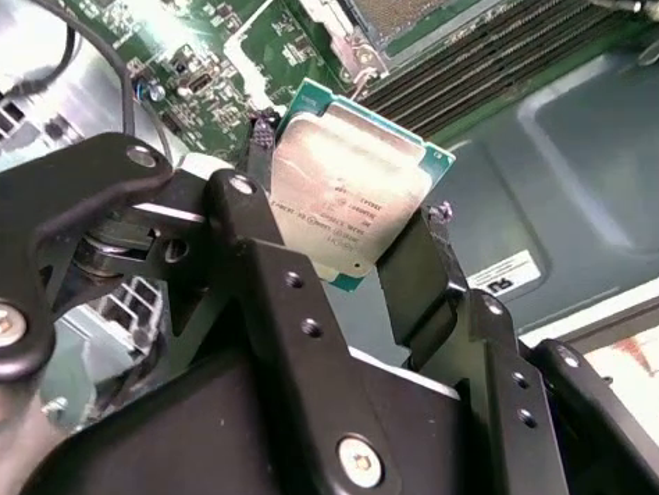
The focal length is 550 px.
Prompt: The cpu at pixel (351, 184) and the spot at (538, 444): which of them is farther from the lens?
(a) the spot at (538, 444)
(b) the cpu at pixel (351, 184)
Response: b

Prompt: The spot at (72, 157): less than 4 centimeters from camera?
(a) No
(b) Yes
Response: a

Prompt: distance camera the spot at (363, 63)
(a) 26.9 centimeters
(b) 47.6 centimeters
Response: a

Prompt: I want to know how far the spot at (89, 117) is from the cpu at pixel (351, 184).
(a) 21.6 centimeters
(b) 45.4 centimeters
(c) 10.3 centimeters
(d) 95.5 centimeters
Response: a

